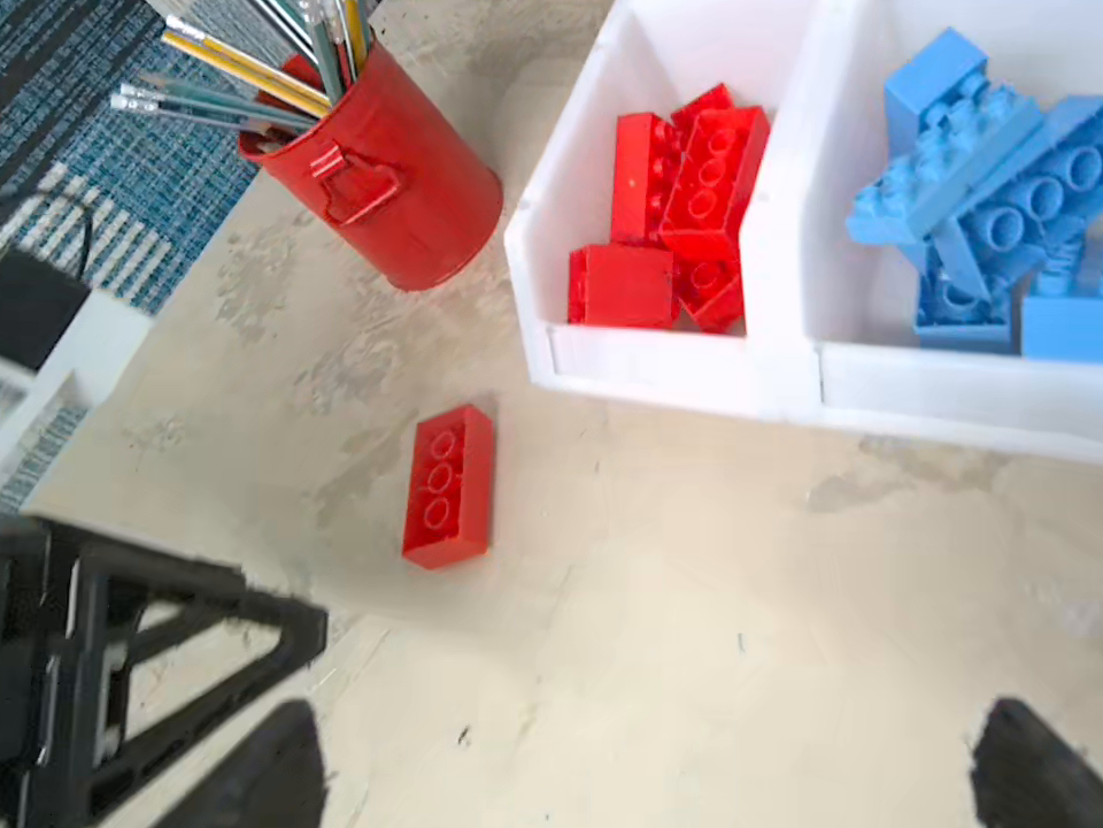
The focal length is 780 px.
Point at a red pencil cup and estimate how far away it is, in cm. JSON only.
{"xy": [383, 169], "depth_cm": 40.3}
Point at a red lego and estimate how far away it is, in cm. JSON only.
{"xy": [452, 457], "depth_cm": 35.8}
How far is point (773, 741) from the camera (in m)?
0.253
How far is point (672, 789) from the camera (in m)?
0.260
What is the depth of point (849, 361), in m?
0.258
